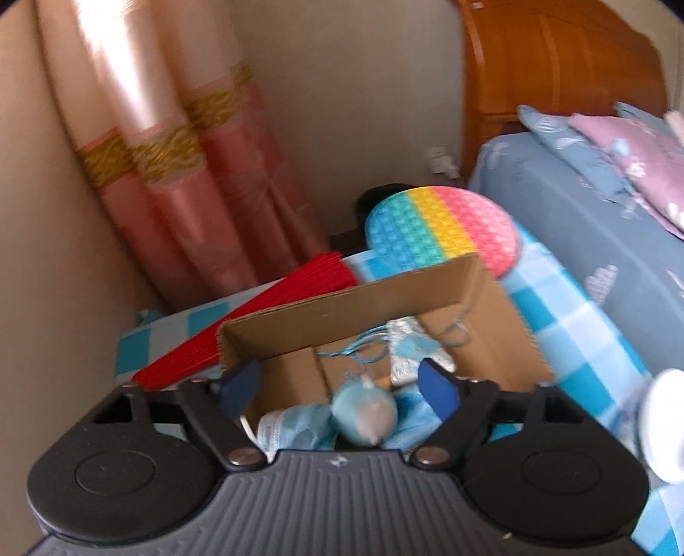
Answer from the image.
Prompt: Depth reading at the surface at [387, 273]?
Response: around 35.8 centimetres

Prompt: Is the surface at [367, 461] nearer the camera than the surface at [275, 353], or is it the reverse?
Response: the surface at [367, 461]

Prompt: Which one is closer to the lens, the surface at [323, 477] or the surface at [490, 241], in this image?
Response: the surface at [323, 477]

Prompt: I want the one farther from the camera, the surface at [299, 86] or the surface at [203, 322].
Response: the surface at [299, 86]

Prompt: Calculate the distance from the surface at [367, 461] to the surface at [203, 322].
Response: around 32.5 centimetres

